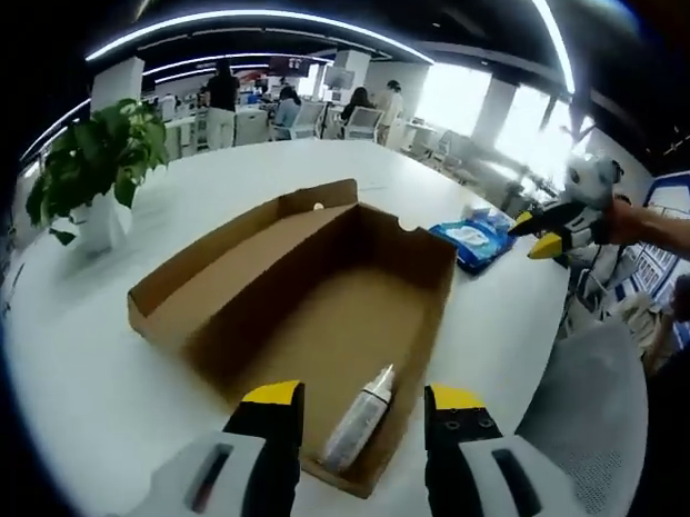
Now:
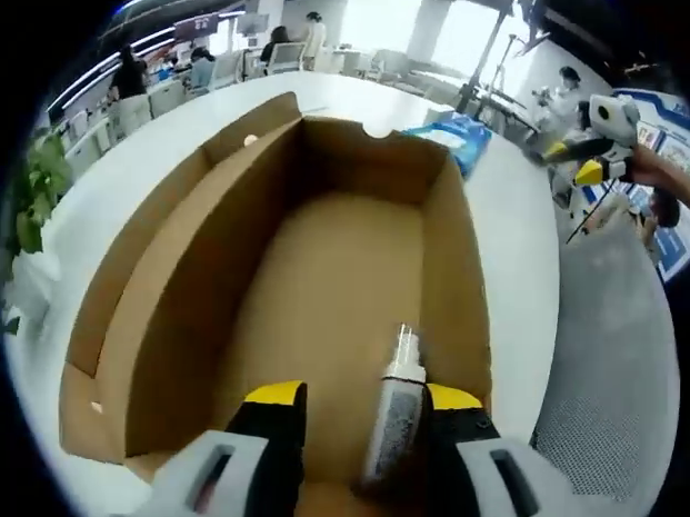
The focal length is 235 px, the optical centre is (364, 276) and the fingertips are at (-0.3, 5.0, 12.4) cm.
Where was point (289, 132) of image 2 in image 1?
[346, 213]
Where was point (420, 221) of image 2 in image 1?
[427, 300]
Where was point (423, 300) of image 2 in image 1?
[408, 355]
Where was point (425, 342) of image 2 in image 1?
[399, 381]
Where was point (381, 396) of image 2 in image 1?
[356, 402]
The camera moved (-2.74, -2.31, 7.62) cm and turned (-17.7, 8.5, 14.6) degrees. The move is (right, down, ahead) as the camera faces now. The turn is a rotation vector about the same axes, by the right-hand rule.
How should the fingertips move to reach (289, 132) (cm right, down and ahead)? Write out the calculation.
Match in image 1: (346, 213)
Lens distortion: too large to triangulate
Depth ≈ 17.5 cm
Right of the camera ≈ -6.8 cm
Down from the camera ≈ -13.0 cm
Offset = (right, down, depth) - fingertips = (-6.8, -13.0, 17.5) - (-0.3, 5.0, 12.4) = (-6.5, -18.0, 5.1) cm
Is that point where the fingertips would close? no
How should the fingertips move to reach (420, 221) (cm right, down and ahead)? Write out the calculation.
Match in image 1: (427, 300)
Lens distortion: small
Corrected for the turn = (427, 300) rotated by (17.7, -8.5, -14.6) degrees = (387, 215)
Parallax in x = 387 - 420 = -33 px
Pixels from centre = 387 - 364 = 23 px
Depth = (focal length · move right - pixels from centre · move ahead) / parallax = (235 · (-2.74) - 23 · 7.62) / (-33) = (-643.9 - 175.26) / (-33) = -819.16 / (-33) = 24.8 cm
Right of the camera ≈ 6.1 cm
Down from the camera ≈ -6.0 cm
Offset = (right, down, depth) - fingertips = (6.1, -6.0, 24.8) - (-0.3, 5.0, 12.4) = (6.4, -11.0, 12.4) cm
Is that point where the fingertips would close? no
